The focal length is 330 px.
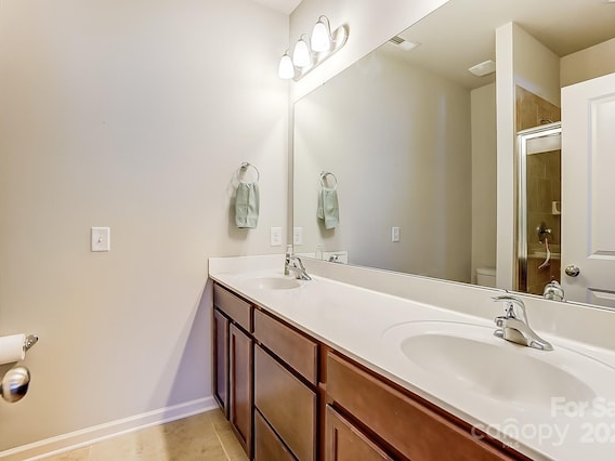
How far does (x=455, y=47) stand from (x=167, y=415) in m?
2.37

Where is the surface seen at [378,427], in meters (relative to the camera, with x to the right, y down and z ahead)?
(0.16, 0.45, 0.75)

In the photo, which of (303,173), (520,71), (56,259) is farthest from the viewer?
(303,173)

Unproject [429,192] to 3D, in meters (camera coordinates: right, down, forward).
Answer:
(0.52, -0.16, 1.39)

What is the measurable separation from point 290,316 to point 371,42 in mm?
1387

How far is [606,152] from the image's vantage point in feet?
2.82

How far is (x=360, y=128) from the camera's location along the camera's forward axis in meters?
1.79

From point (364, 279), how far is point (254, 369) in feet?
2.17

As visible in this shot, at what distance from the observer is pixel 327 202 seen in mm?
2027

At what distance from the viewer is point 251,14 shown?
218cm

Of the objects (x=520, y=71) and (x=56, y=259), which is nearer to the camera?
(x=520, y=71)

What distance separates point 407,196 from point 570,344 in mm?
825

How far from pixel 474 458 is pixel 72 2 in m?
2.43

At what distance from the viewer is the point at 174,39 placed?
1949 mm

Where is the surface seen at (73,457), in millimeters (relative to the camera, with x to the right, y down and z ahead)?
(-1159, 1124, 1655)

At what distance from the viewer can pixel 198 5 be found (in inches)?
78.9

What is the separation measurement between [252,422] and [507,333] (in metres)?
1.11

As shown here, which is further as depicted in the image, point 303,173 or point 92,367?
point 303,173

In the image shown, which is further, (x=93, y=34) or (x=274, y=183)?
(x=274, y=183)

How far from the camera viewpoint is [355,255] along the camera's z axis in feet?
5.84

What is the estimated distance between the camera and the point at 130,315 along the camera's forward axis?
73.2 inches

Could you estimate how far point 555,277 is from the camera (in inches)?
37.5

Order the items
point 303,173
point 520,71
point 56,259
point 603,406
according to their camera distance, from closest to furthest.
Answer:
point 603,406
point 520,71
point 56,259
point 303,173
